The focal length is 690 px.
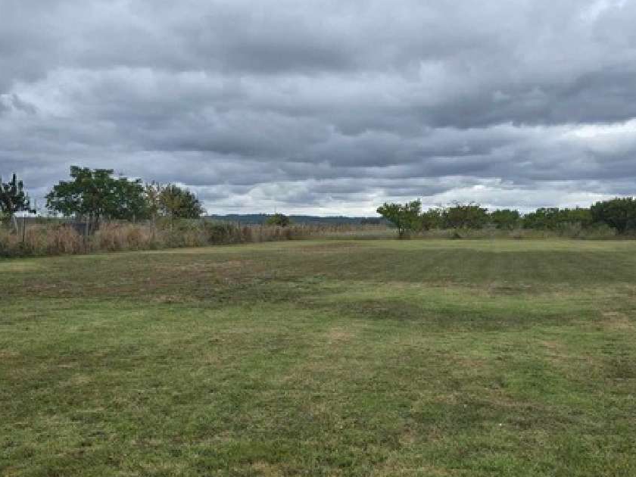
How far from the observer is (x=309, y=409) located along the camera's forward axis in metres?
5.30

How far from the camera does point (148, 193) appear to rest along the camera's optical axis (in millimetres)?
57030

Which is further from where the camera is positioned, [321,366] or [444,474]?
[321,366]

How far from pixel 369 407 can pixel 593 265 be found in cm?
1832

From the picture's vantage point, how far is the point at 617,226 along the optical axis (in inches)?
2187

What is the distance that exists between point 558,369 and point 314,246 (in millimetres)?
33132

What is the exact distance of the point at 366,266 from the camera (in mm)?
21987

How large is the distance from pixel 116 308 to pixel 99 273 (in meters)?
7.71

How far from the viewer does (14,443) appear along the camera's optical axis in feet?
14.9

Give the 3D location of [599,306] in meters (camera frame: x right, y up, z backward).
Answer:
(4.77, -1.16, -11.58)

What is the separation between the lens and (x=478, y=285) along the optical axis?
49.6 feet

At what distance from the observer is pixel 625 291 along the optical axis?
13798 mm

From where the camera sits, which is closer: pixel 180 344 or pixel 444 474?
pixel 444 474

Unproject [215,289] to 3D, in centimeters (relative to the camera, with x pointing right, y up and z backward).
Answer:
(-214, -109, -1455)

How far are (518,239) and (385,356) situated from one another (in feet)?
153

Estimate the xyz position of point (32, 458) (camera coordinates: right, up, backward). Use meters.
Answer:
(-1.77, -1.37, -4.26)

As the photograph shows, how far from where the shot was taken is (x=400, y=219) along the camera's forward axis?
189ft

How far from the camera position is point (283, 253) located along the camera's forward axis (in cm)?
3109

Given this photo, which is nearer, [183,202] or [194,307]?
[194,307]

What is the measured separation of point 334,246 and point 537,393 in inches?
1322

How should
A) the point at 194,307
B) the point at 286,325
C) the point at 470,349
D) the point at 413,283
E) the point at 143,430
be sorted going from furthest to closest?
the point at 413,283
the point at 194,307
the point at 286,325
the point at 470,349
the point at 143,430

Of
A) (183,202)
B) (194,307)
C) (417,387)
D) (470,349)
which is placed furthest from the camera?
(183,202)

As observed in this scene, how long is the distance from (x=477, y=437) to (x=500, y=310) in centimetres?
677
